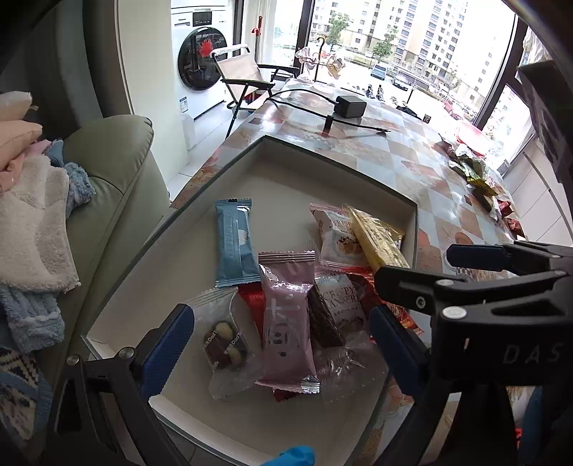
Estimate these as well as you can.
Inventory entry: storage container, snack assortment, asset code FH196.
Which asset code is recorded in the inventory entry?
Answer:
The recorded asset code is FH196.
The point at x=168, y=251 nearer to the lens than the surface at x=391, y=198? Write 1 for yes and 0 for no.
Answer:
1
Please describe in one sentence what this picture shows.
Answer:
A black robotic gripper is positioned beside a grey container holding assorted snack packets, in a room with a green sofa, a washing machine and large windows.
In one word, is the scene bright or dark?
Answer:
Bright
Tell me how far into the scene the surface at x=403, y=226 sits, measured from the camera.
Answer:
23.0 centimetres
